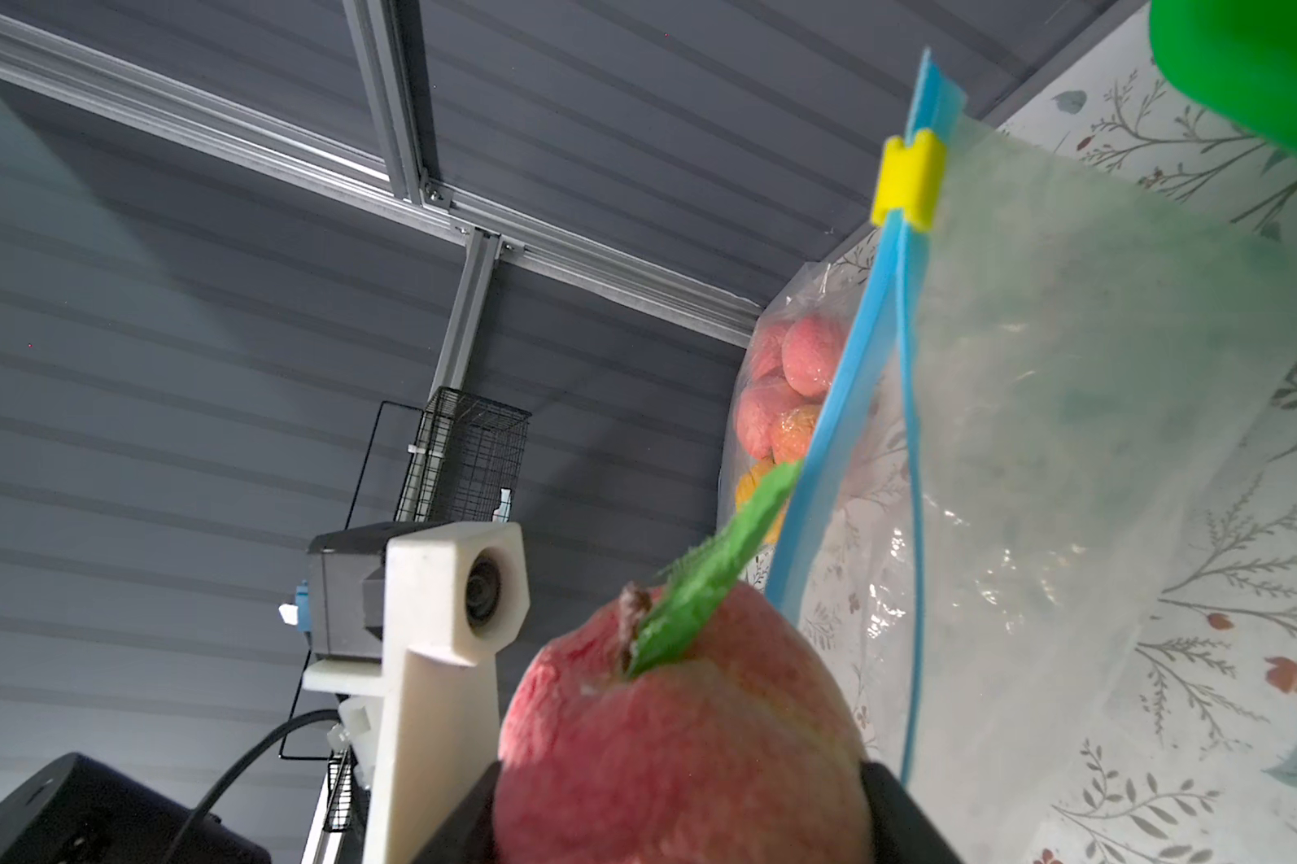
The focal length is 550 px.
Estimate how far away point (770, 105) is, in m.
0.459
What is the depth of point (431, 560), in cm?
12.0
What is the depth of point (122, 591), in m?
0.539
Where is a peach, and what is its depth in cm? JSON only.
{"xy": [687, 848], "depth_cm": 6.6}
